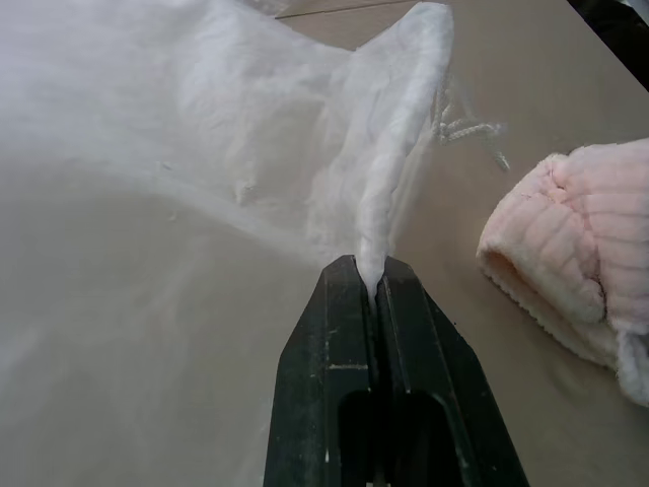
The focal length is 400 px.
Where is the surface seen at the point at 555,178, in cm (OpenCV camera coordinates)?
(12.9, -3.8, 22.1)

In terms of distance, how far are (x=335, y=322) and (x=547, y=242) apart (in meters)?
0.173

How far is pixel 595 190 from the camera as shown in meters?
0.203

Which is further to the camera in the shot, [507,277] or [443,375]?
[507,277]

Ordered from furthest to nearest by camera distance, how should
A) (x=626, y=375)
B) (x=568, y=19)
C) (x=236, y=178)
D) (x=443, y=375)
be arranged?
(x=568, y=19) > (x=626, y=375) > (x=236, y=178) > (x=443, y=375)

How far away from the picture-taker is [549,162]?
233 millimetres

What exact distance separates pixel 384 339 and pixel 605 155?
20.8 cm

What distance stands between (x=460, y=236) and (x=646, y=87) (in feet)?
1.341

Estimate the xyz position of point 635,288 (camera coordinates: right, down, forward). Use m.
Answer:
(0.150, 0.021, 0.190)

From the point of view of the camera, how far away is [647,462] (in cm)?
20.9

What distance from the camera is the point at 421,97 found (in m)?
0.102

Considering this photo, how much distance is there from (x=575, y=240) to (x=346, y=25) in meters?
0.199

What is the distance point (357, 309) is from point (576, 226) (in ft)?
0.590

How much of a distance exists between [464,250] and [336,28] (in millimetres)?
167

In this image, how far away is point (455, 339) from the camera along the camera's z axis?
6.5 cm

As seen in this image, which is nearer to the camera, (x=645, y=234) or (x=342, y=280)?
(x=342, y=280)

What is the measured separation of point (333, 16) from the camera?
0.268 metres

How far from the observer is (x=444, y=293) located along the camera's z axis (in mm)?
205

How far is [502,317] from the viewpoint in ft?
0.705

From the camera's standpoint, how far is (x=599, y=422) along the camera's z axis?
20.8 centimetres

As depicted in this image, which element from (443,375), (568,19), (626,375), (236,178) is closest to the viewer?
(443,375)

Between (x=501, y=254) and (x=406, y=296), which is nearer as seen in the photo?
(x=406, y=296)

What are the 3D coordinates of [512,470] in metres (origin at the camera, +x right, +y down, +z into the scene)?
(0.025, 0.030, 0.052)
